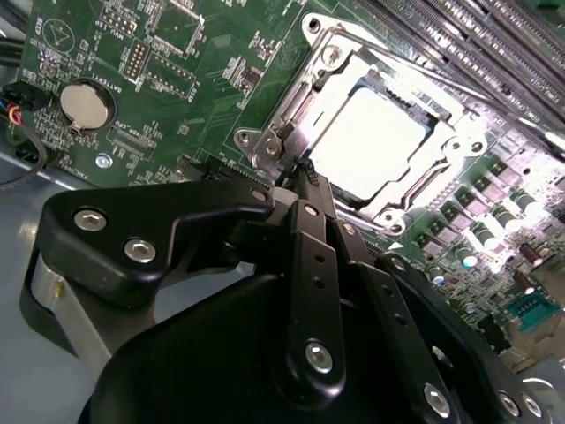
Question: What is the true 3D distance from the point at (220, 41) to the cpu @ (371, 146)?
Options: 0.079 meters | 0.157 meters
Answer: 0.079 meters

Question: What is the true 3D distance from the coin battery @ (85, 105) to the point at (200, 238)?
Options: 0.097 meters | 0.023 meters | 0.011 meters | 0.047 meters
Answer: 0.097 meters

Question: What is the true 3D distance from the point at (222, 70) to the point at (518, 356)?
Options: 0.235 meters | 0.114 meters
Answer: 0.235 meters

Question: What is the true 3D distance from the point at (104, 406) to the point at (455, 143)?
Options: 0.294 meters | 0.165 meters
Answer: 0.165 meters

